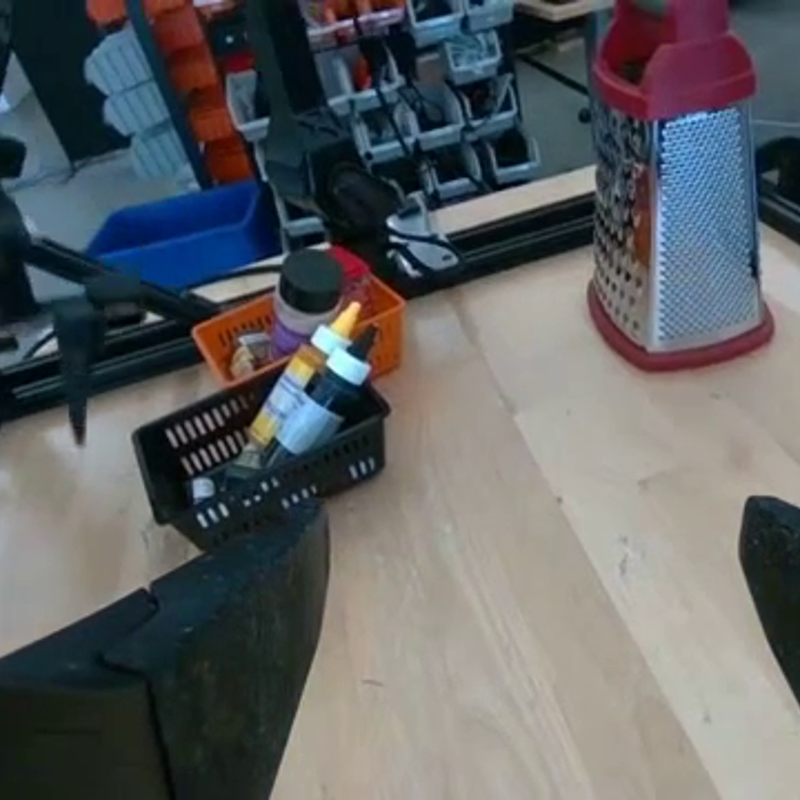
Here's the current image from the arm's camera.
With the gripper opened to 2 centimeters, will the black lid at pixel x=310, y=287 fit between the fingers? Answer yes or no.
no
I want to know how far the black basket at pixel x=190, y=443 is from the white cap at pixel x=350, y=367.
13.8 centimeters
